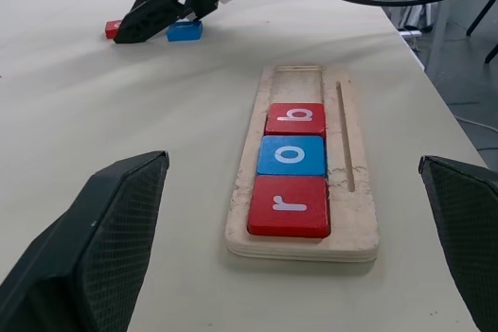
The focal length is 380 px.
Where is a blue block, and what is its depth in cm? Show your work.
Position in the image: (180, 31)
Opposite edges: (166, 32), (201, 29)
Apparent size = √((201 - 166)² + (32 - 29)²) = 35 px
Actual size ≈ 3.0 cm
Distance = focal length × actual size / apparent size = 380 × 3.0 / 35 = 32.6 cm
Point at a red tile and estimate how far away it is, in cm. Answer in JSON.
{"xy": [288, 207], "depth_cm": 14.0}
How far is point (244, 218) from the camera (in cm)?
14.0
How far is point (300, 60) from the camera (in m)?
0.276
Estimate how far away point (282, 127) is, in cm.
18.6
